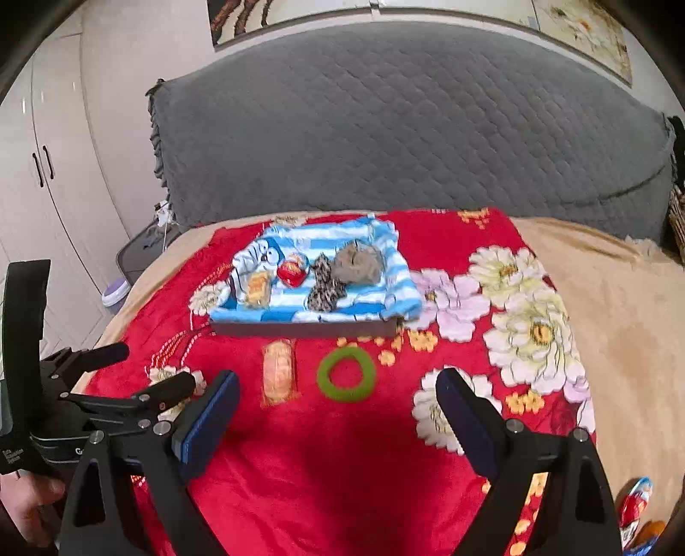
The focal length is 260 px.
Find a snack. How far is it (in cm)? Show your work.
Location: (278, 372)
Edges: (262, 373), (294, 371)
Apparent span = √((294 − 262)² + (373 − 371)²) = 32 px
True span ≈ 4.1 cm
Depth = focal length × true span / apparent span = 260 × 4.1 / 32 = 33.3 cm
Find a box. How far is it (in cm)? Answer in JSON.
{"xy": [308, 328], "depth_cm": 37.4}
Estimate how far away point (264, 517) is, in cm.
19.5
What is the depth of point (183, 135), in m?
0.643
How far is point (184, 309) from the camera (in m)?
0.463
